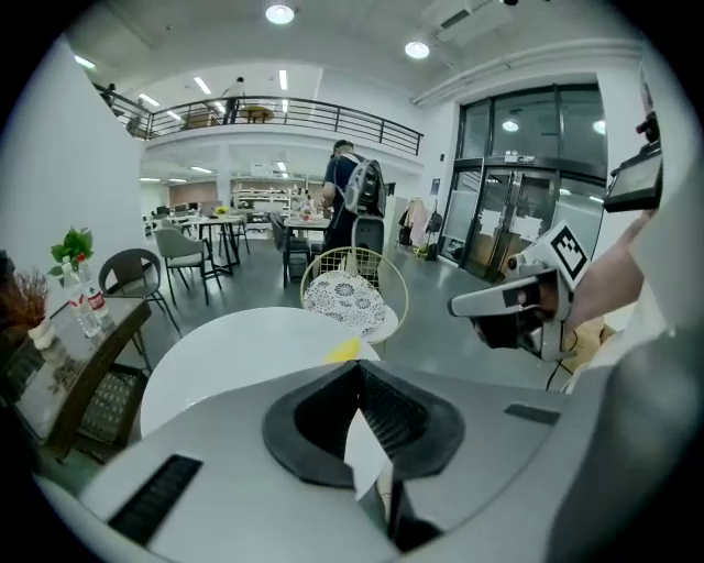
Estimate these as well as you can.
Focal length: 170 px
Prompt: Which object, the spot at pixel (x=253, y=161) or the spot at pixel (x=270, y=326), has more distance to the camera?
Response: the spot at pixel (x=253, y=161)

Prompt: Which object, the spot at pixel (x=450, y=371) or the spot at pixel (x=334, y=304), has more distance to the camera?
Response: the spot at pixel (x=450, y=371)

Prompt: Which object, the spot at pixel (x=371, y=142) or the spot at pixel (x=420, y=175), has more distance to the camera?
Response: the spot at pixel (x=420, y=175)

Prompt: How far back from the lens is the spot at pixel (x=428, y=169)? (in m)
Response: around 4.06 m

